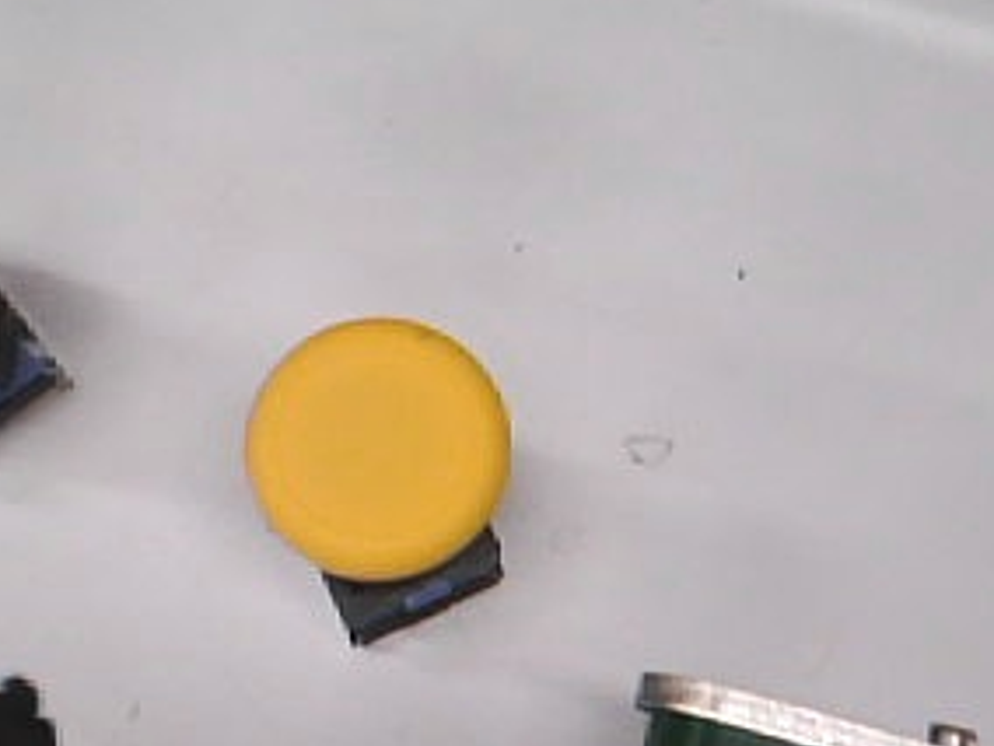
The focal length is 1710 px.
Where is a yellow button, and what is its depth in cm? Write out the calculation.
Position in the image: (383, 425)
Edge pixels: (287, 540), (471, 356)
Apparent span = sqrt((471 - 287)^2 + (540 - 356)^2) = 260 px
Actual span ≈ 3.7 cm
Depth = focal length * actual span / apparent span = 1710 * 3.7 / 260 = 24.3 cm
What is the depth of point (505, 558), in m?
0.316
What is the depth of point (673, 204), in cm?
33.8
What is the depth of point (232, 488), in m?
0.317
